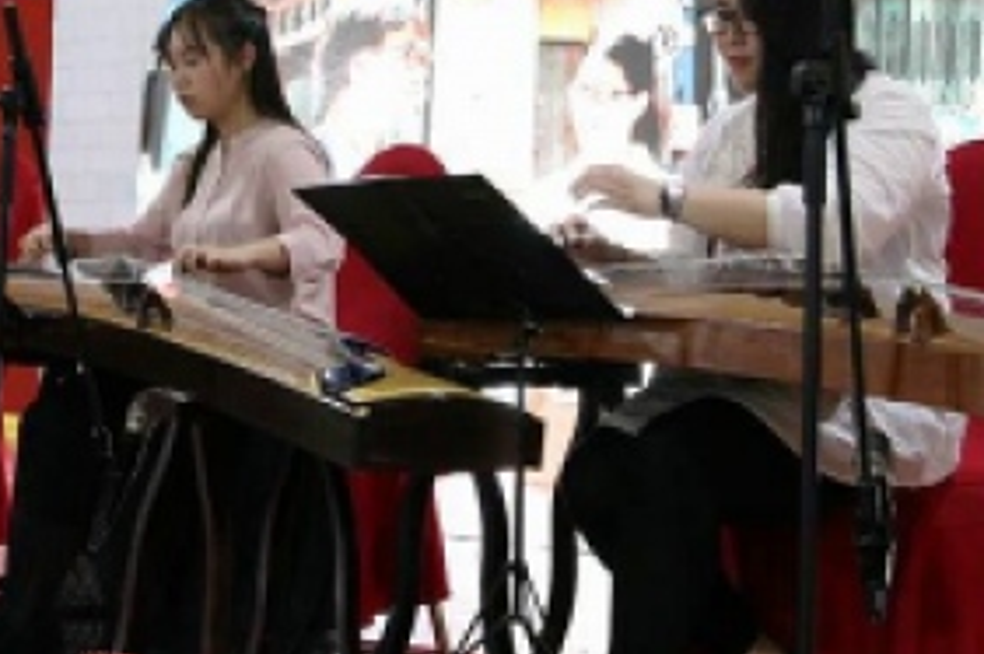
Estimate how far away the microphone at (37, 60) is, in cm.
310.4
